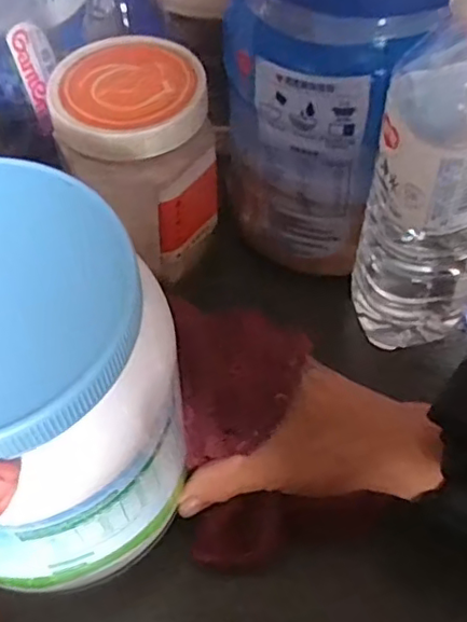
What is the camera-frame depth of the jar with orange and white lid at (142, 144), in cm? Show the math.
Edges: (127, 36), (161, 281)
True size parallel to the image plane ~ 15.1 cm
Apparent size = sqrt((161 - 127)**2 + (281 - 36)**2) = 247 px
Focal length ~ 650 px
Depth = focal length * true size / apparent size = 650 * 15.1 / 247 = 39.7 cm
